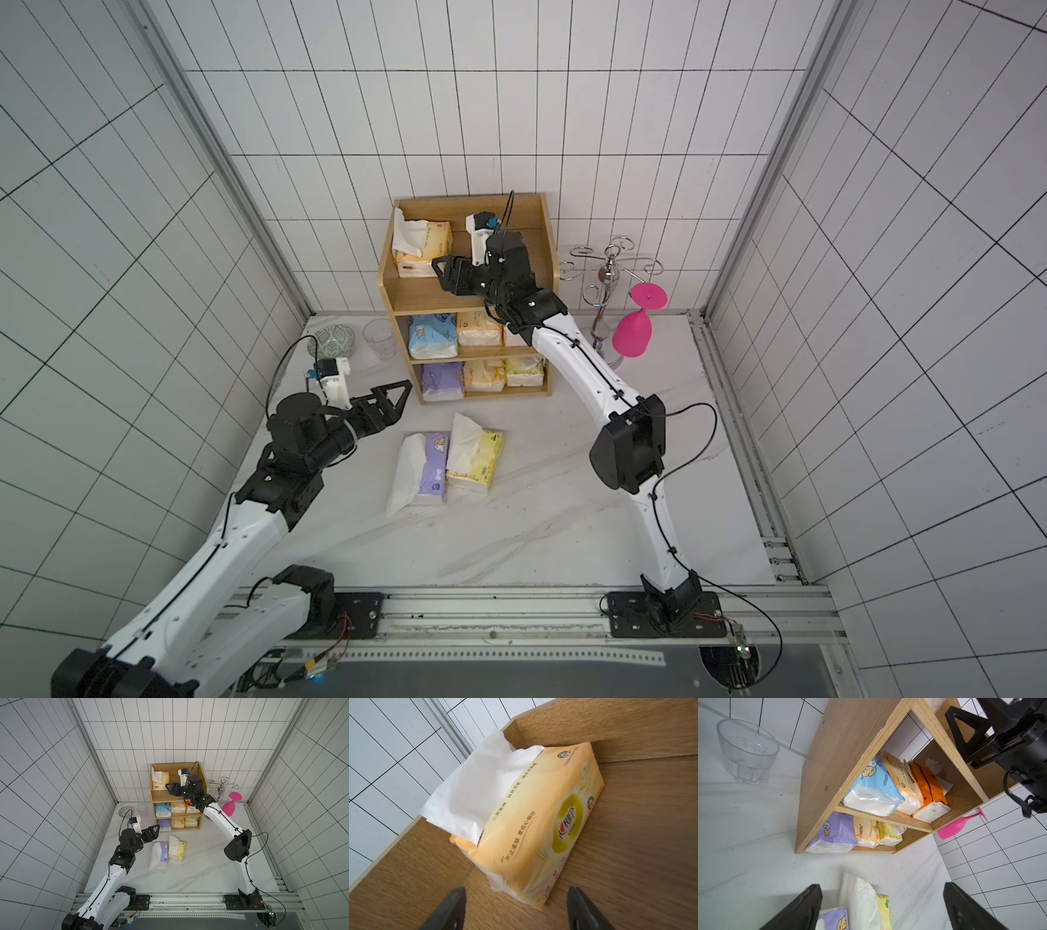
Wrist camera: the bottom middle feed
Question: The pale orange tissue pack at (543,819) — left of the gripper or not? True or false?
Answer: False.

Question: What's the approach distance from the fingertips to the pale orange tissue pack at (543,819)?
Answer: 38 mm.

